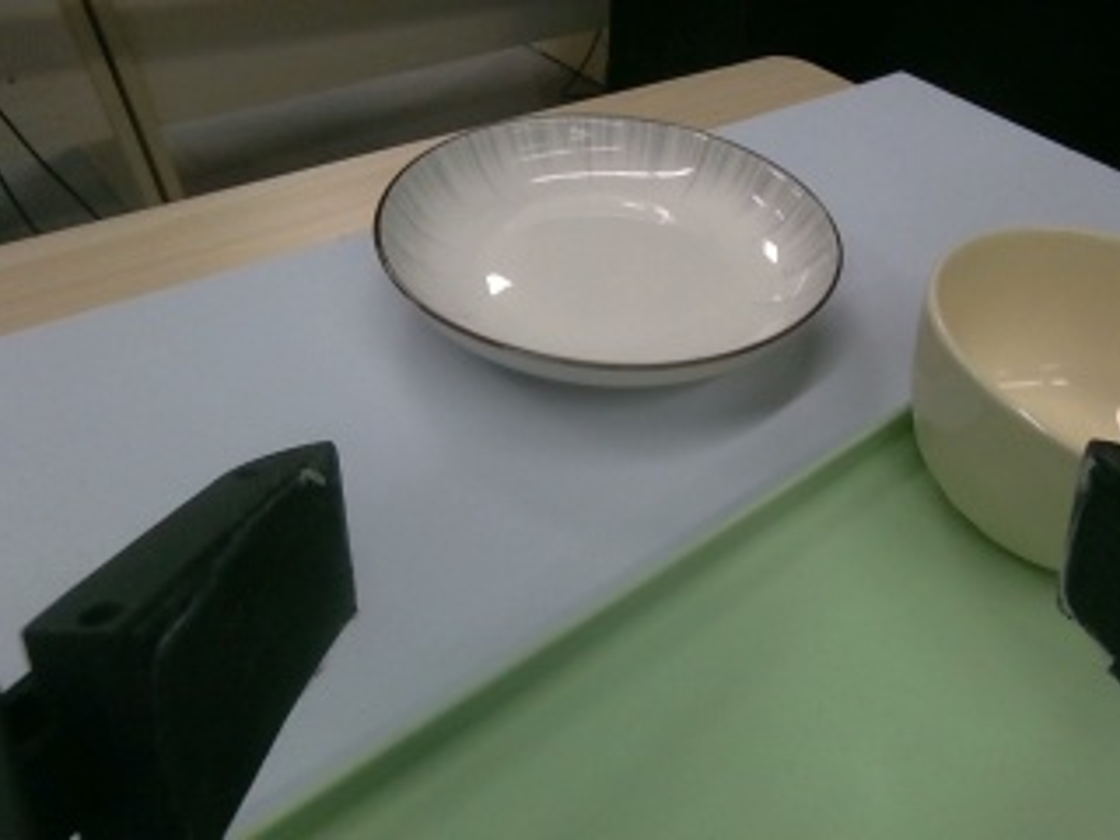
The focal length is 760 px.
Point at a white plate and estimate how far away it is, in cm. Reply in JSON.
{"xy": [603, 246], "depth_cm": 33.2}
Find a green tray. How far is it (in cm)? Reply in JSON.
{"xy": [845, 684], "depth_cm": 20.0}
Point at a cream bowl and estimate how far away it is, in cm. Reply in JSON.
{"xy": [1093, 341], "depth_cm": 26.3}
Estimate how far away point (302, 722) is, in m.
0.185
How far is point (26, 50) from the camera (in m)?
1.110
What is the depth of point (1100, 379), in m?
0.266
